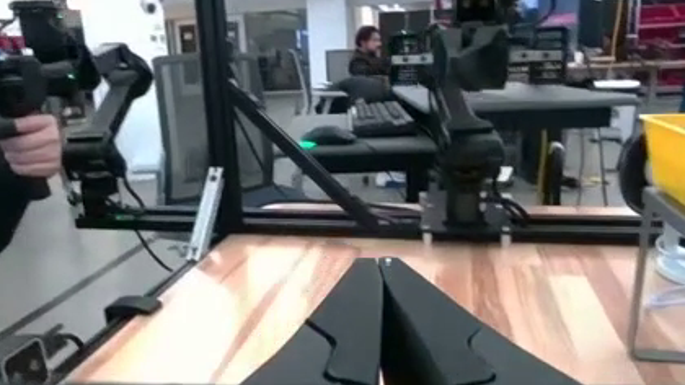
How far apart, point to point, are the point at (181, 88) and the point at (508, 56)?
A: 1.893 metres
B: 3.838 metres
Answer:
A
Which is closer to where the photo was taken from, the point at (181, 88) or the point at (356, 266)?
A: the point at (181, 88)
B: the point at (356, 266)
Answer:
B
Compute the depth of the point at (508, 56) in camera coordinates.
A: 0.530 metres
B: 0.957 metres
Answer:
A
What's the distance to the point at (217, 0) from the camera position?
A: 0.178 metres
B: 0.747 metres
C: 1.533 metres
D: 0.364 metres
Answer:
B
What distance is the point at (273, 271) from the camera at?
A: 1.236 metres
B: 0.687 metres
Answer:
B
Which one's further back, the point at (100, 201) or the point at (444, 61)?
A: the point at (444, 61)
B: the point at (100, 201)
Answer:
B
